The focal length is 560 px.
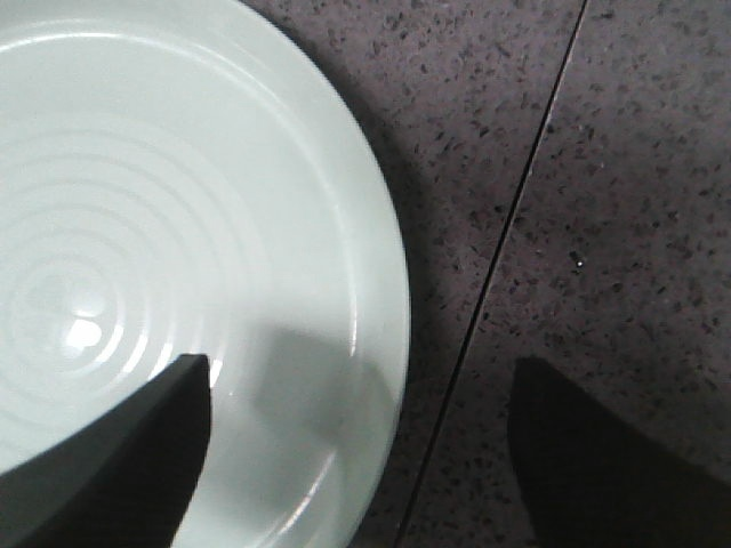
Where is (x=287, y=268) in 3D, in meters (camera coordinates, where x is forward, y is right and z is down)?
(0.158, -0.020, 0.004)

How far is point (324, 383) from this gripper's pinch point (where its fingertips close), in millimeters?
37

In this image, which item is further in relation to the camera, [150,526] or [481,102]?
[481,102]

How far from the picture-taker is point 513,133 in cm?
16.0

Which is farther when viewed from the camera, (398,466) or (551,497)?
(398,466)

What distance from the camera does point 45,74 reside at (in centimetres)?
16.7

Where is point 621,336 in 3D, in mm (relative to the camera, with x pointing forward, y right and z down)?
(153, 71, 22)

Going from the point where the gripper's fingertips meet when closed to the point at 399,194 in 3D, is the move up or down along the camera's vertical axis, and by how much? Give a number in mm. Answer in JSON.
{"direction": "up", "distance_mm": 47}

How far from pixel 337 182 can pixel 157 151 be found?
5.3 cm

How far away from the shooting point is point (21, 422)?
158 mm

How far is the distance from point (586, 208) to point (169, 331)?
120 millimetres

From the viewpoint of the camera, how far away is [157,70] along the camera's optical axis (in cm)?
16.6

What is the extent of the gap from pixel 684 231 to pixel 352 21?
110 mm

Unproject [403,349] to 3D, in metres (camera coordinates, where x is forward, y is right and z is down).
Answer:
(0.147, 0.012, 0.025)

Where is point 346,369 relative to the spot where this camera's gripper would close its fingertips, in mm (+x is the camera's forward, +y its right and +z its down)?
(35, -3, 2)

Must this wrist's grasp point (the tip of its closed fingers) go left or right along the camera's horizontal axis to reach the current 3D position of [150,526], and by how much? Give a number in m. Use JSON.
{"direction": "left", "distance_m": 0.033}

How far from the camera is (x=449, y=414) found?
153 millimetres

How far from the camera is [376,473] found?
0.143 metres

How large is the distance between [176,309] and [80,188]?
45 millimetres

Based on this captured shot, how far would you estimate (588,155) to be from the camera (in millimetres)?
158

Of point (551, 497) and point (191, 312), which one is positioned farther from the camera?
point (191, 312)

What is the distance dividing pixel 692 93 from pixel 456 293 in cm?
8.7

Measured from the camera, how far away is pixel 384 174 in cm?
16.2

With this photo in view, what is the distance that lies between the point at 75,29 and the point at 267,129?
64 mm

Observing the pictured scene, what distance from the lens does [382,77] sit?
0.164 metres
